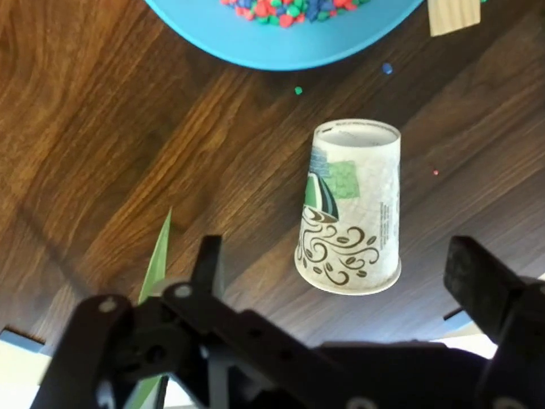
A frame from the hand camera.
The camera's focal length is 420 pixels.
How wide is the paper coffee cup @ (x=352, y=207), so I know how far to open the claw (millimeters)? Best guess: 70 mm.
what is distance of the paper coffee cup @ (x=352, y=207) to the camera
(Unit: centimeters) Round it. I'd say 29 cm.
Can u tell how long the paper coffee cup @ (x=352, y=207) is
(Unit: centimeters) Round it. About 14 cm, I think.
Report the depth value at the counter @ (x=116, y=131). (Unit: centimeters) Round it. I'd estimate 34 cm.
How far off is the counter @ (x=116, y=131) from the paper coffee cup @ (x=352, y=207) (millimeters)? Straight line: 196 mm.
